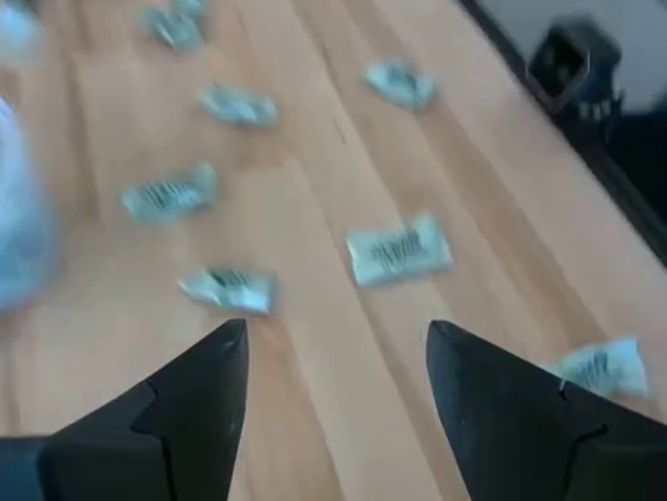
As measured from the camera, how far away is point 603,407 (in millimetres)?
69

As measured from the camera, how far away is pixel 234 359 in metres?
0.09

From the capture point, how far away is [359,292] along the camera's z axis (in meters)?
0.27

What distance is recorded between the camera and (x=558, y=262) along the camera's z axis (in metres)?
0.30

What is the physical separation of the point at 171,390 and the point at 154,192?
23.6 centimetres

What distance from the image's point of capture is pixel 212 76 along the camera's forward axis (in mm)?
345

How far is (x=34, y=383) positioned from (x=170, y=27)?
10.91 inches

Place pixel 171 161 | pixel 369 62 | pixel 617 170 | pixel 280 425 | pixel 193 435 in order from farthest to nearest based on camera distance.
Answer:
1. pixel 369 62
2. pixel 617 170
3. pixel 171 161
4. pixel 280 425
5. pixel 193 435

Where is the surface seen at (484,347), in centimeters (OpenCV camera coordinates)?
(2.8, 1.8, 9.2)

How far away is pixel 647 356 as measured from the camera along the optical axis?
0.27m

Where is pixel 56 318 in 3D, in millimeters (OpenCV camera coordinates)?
(-150, 37, 243)

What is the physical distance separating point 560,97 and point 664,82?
114mm

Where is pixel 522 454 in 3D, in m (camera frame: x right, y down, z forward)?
(0.028, 0.030, 0.071)

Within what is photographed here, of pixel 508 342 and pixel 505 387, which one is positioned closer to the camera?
pixel 505 387

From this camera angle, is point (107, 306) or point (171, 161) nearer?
point (107, 306)

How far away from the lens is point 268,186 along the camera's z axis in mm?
301

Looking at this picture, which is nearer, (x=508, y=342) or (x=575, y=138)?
(x=508, y=342)

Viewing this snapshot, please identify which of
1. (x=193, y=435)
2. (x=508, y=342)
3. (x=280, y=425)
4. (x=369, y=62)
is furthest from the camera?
(x=369, y=62)

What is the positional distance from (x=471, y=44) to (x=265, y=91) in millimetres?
175

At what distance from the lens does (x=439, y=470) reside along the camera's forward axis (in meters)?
0.23

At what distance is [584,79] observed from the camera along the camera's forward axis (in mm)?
323

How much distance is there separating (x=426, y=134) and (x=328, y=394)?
0.19 metres
